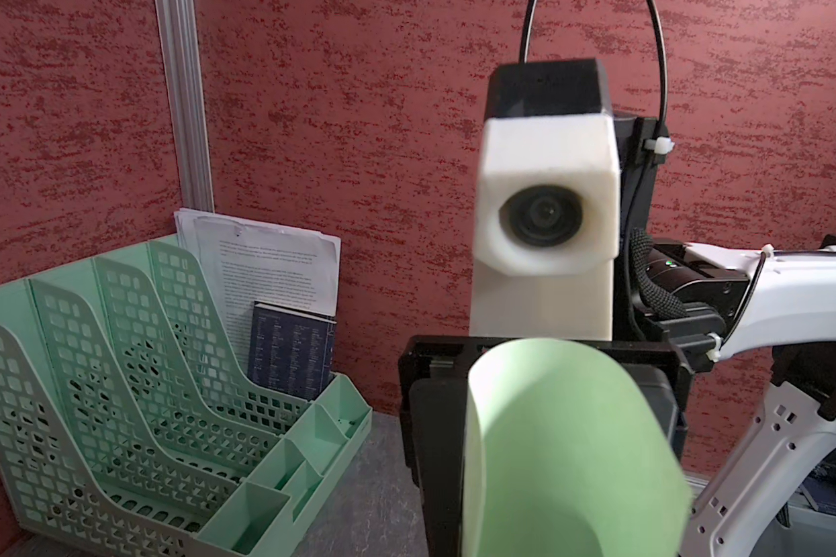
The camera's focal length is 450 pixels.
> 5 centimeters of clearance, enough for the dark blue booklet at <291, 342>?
No
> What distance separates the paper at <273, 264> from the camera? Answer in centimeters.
About 70.0 centimeters from the camera.
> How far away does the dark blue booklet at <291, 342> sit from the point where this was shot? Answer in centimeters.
Approximately 71.1 centimeters.
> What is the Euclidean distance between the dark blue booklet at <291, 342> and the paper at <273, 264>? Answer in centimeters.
Approximately 11.7 centimeters.
